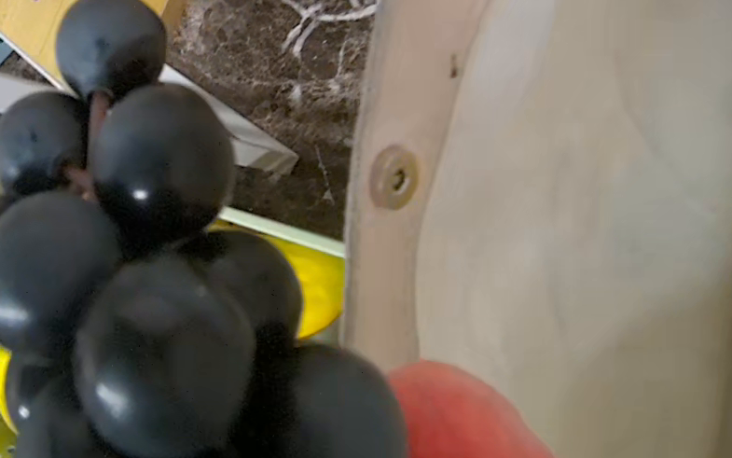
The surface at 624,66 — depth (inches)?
9.4 inches

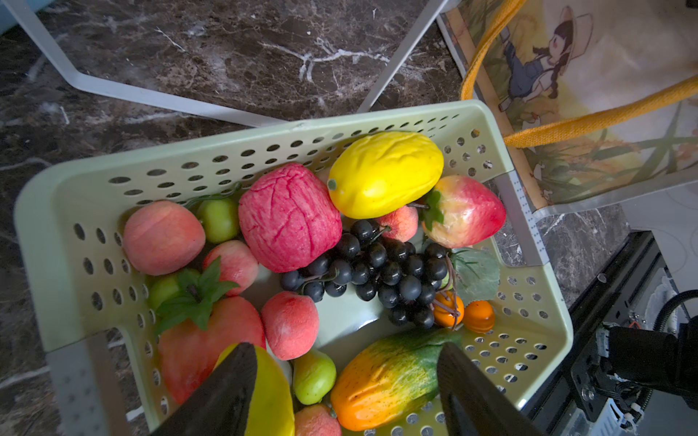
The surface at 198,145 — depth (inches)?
4.6 inches

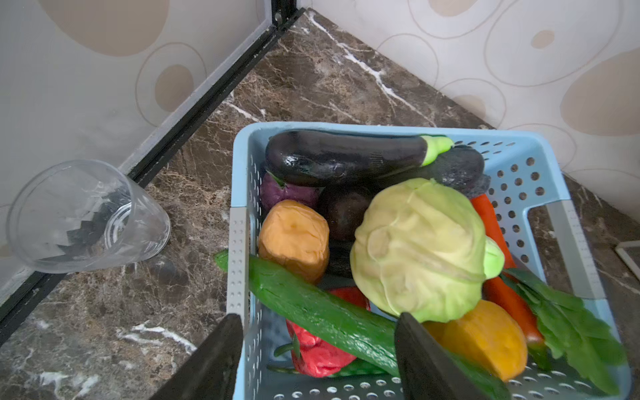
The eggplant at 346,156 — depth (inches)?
6.9 inches

